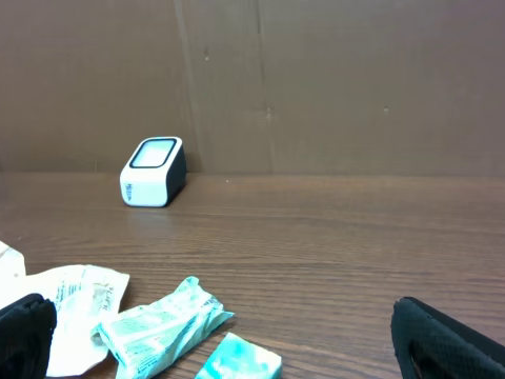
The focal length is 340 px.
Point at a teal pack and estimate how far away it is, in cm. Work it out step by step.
Position in the image: (240, 359)
Edges: (210, 355), (279, 355)
Apparent size = 279 - 210 = 69 px
True size ≈ 5.4 cm
Depth = focal length × true size / apparent size = 340 × 5.4 / 69 = 26.6 cm
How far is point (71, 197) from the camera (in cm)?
67.9
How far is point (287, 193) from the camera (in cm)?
57.1
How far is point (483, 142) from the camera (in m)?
0.512
